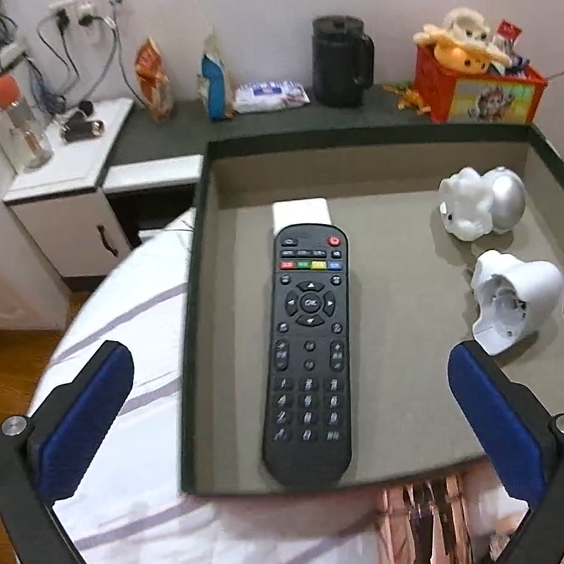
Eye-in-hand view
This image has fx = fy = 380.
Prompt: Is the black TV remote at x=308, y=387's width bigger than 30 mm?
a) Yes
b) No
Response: a

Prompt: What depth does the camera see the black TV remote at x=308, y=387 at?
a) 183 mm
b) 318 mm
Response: a

